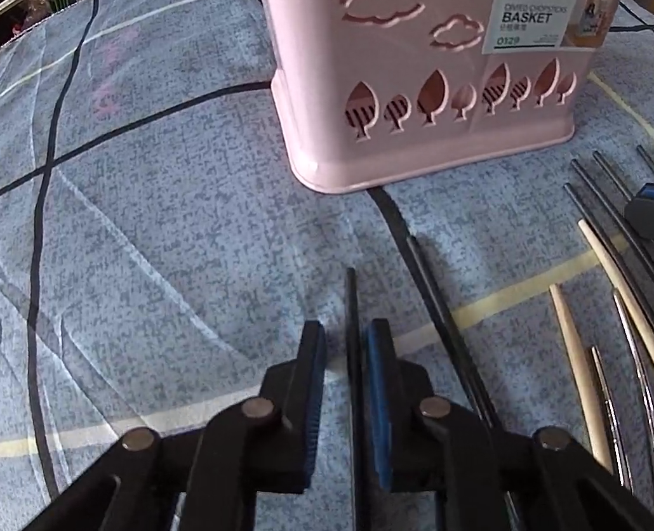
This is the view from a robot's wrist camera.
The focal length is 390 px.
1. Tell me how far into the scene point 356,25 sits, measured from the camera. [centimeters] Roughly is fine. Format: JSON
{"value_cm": 10}
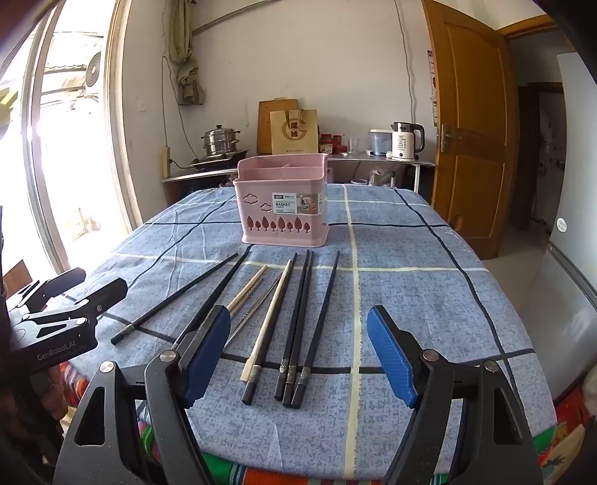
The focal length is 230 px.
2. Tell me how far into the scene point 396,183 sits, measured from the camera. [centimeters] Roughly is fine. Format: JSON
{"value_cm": 154}
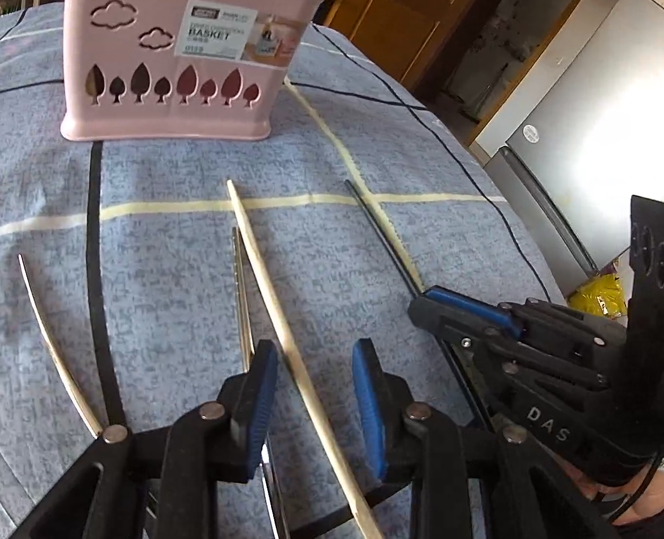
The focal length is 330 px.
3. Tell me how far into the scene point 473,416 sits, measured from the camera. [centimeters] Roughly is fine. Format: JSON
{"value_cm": 15}
